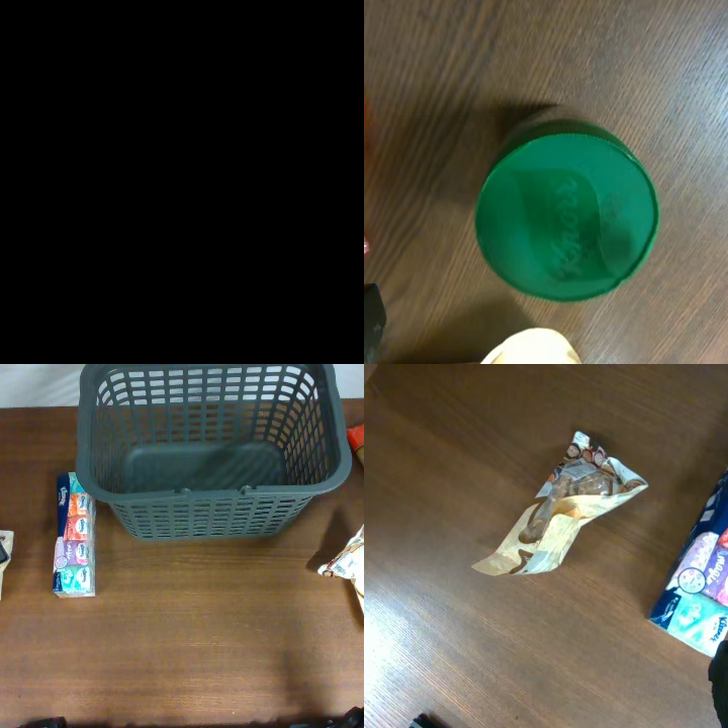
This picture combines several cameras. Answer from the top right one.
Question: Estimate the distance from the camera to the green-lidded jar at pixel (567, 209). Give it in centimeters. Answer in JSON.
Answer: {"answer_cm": 11.7}

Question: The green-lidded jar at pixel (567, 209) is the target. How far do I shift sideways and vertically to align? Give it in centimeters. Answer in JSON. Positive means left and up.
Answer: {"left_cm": -0.3, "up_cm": 1.3}

